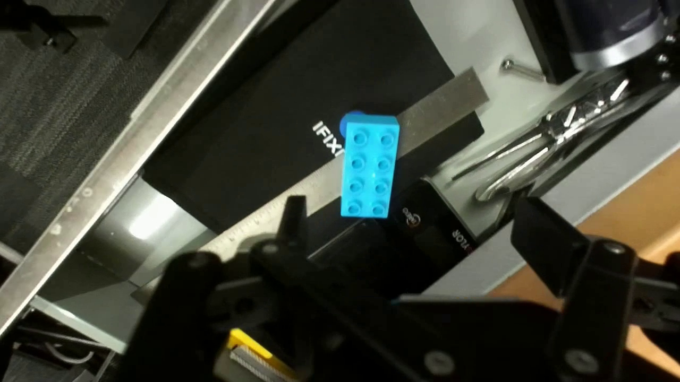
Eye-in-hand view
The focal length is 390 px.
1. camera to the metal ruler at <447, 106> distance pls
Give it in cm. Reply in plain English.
The estimated depth of the metal ruler at <447, 106> from the camera is 23.3 cm.
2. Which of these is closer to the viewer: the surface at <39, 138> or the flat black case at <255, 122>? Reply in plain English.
Weighing the surface at <39, 138> against the flat black case at <255, 122> for camera distance, the nearer is the flat black case at <255, 122>.
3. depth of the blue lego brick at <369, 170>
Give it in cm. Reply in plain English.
The blue lego brick at <369, 170> sits 23.3 cm from the camera.
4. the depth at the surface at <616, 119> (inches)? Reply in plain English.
The estimated depth of the surface at <616, 119> from the camera is 9.9 in.
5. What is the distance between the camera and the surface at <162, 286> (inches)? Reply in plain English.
Measured from the camera, the surface at <162, 286> is 3.8 in away.
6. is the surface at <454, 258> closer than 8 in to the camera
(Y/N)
N
